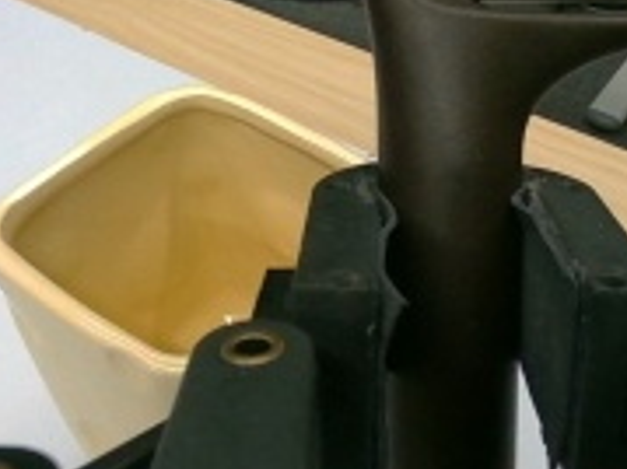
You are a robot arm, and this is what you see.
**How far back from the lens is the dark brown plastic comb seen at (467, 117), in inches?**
That's 3.0 in.

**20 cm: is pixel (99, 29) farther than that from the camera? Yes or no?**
yes

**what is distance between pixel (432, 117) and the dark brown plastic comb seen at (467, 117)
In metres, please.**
Approximately 0.004 m.

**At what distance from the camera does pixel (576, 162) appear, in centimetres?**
It's roughly 38.6 cm from the lens.

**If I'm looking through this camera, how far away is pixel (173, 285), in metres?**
I'd say 0.266 m.

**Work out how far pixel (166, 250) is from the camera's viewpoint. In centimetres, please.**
The camera is 25.7 cm from pixel (166, 250).

